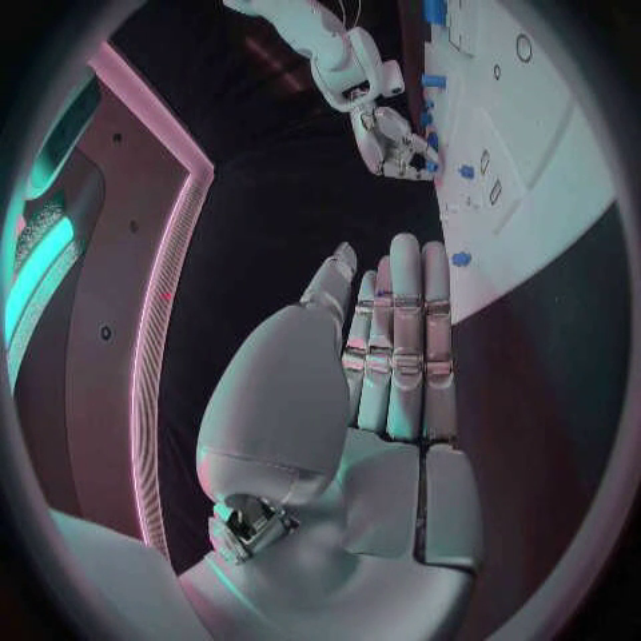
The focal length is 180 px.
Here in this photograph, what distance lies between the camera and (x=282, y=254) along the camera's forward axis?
0.82 meters

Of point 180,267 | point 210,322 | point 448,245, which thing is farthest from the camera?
point 180,267

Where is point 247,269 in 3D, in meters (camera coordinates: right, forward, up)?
(-0.384, 0.887, 0.215)

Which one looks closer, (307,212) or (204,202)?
(307,212)

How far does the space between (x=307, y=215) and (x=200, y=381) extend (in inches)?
35.69

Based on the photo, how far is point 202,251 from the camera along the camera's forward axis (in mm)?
1128

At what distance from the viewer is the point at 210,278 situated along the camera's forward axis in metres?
1.01

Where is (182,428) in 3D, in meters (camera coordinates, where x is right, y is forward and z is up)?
(-0.849, 0.840, -0.524)

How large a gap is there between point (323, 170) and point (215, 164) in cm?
141.4

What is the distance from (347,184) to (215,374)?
0.99 m

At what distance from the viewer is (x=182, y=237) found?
1.20 metres

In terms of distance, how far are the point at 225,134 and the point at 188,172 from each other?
1.491 feet

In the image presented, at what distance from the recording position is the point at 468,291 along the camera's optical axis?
7.75 inches

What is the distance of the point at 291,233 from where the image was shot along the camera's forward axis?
82.5cm

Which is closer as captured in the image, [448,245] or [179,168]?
[448,245]

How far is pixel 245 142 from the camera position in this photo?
1.20 m

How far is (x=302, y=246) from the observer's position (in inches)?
30.88

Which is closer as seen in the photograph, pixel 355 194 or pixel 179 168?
pixel 355 194

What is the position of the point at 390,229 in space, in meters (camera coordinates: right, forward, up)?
(0.283, 0.679, 0.302)

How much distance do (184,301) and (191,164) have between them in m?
1.12

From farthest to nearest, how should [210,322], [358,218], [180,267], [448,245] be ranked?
1. [180,267]
2. [210,322]
3. [358,218]
4. [448,245]

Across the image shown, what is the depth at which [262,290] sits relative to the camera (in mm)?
818

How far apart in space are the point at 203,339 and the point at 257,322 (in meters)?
0.41
